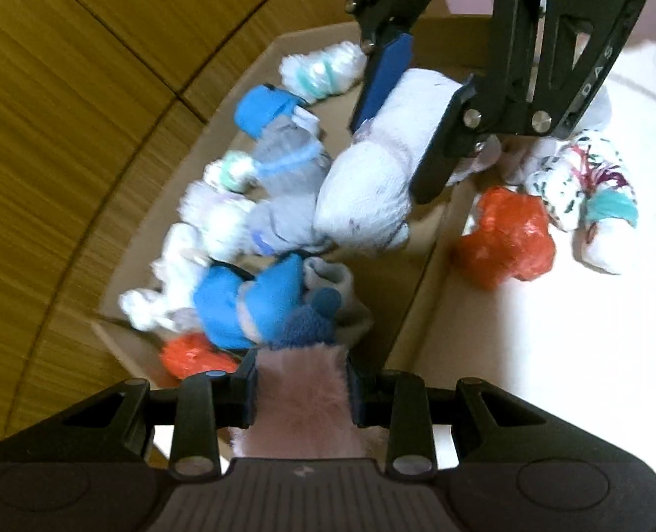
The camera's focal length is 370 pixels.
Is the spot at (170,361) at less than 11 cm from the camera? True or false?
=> false
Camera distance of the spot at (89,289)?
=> roughly 22.8 cm
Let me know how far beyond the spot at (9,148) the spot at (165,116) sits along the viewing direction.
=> roughly 8.9 cm
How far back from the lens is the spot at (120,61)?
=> roughly 19.8 cm
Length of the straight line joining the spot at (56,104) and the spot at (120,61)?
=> roughly 5.5 cm
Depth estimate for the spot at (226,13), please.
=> roughly 25.1 cm
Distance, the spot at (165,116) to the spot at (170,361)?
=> roughly 17.7 cm
